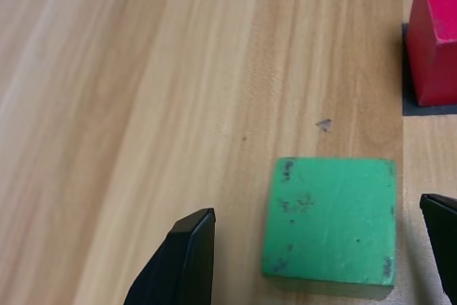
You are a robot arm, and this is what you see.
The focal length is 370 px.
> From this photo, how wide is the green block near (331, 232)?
4.0 centimetres
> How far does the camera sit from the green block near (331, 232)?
11.8 centimetres
